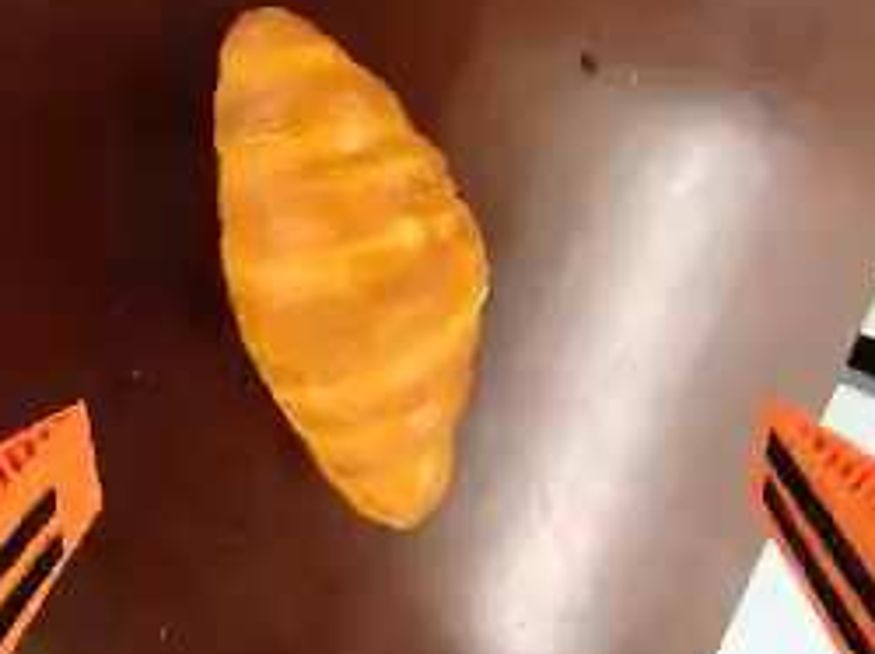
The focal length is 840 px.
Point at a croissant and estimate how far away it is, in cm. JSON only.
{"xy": [351, 236], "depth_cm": 19.8}
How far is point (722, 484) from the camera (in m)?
0.306
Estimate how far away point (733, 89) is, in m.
0.282
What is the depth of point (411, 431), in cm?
22.0
